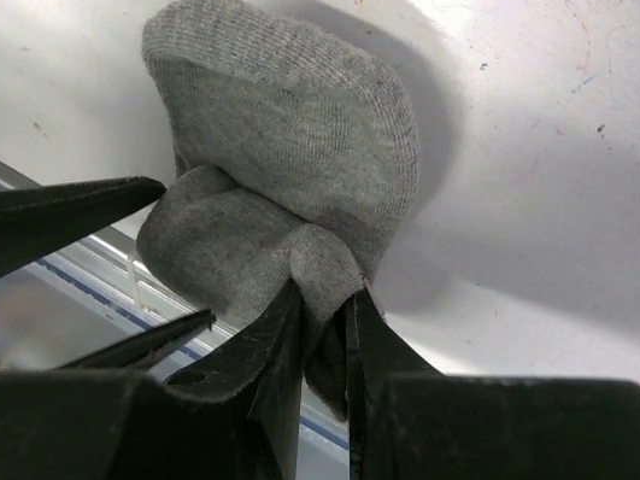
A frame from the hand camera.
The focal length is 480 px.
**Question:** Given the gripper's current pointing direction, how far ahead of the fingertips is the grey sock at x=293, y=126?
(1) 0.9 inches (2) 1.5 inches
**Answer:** 1

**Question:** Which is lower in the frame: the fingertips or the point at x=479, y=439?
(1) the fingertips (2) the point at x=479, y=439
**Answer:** 2

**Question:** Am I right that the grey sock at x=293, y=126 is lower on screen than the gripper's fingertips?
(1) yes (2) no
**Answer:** 2

